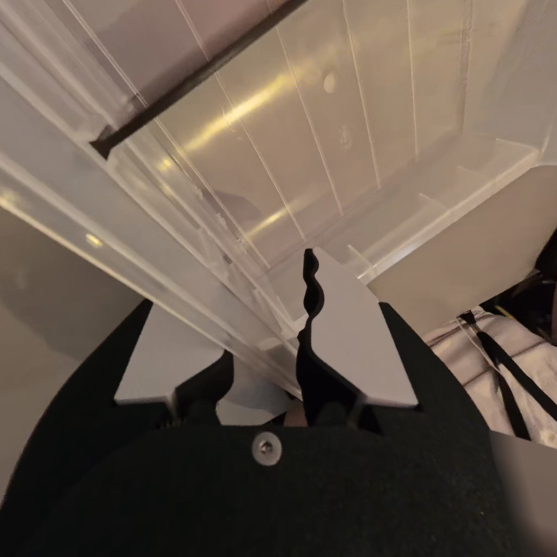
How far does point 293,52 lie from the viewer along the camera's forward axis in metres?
0.123

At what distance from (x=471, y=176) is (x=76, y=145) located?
22.7cm

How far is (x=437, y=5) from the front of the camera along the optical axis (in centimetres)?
13.6

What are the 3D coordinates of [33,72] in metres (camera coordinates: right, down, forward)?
(-0.060, -0.050, 0.058)

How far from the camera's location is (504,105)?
0.193m

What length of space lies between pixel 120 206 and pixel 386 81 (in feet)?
0.559

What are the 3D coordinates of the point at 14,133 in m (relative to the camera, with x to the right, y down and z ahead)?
(-0.048, -0.027, 0.044)

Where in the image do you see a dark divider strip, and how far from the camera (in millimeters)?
[212, 63], 106 millimeters

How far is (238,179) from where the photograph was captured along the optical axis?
6.08 inches

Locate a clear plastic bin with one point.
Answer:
(262, 129)

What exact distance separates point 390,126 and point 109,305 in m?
0.221

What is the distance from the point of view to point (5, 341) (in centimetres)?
14.6

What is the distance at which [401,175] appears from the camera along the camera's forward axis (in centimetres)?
20.5

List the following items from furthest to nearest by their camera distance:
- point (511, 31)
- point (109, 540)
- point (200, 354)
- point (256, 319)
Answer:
1. point (511, 31)
2. point (256, 319)
3. point (200, 354)
4. point (109, 540)

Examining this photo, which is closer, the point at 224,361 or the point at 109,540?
the point at 109,540

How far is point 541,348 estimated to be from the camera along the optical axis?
1.332ft

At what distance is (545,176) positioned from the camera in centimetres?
28.0

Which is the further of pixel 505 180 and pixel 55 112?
pixel 505 180

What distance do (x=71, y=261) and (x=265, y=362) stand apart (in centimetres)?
12.1
